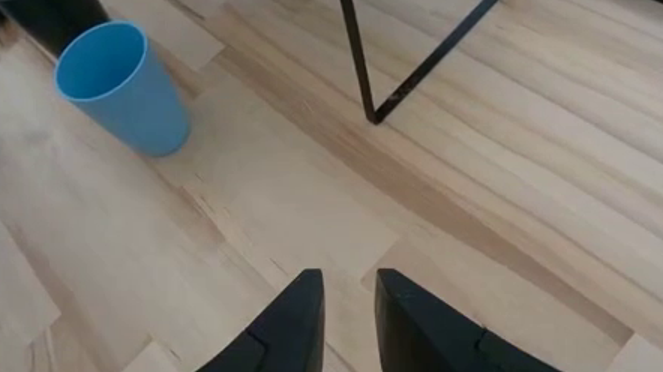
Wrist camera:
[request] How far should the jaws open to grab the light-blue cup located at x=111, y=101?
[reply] 6.8 cm.
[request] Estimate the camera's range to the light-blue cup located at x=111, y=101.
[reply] 36.5 cm.
